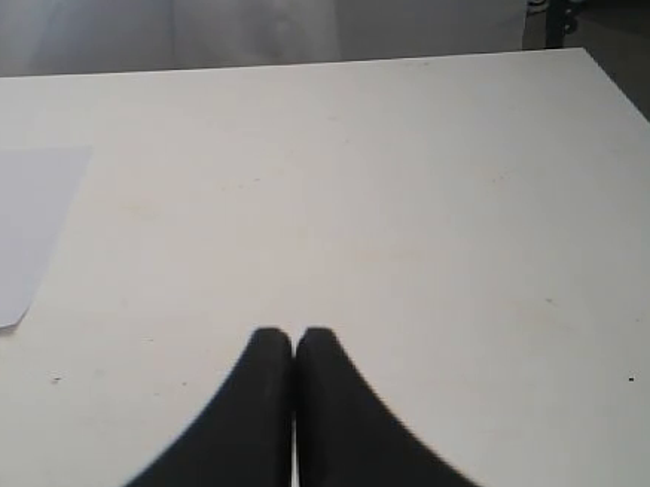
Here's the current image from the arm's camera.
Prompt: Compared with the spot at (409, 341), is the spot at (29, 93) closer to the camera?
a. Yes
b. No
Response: b

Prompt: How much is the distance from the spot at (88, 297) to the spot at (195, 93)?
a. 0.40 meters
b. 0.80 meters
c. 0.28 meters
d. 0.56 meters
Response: c

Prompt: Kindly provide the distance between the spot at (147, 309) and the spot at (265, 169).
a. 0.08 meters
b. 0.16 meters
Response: b

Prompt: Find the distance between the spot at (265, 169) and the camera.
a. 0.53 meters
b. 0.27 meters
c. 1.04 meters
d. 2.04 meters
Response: a

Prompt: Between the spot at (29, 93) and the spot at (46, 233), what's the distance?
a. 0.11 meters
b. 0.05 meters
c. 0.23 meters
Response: c

